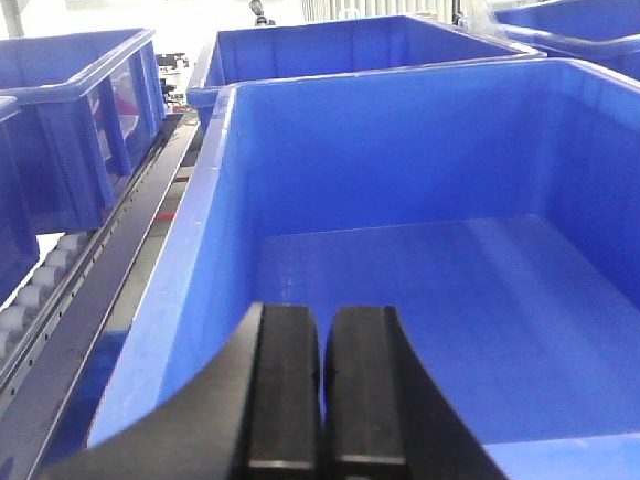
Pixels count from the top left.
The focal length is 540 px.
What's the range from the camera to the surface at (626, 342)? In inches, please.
15.8 inches, roughly.
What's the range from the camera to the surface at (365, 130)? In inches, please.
20.7 inches, roughly.
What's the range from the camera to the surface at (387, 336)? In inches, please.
4.0 inches, roughly.
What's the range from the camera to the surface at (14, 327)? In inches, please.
18.7 inches, roughly.
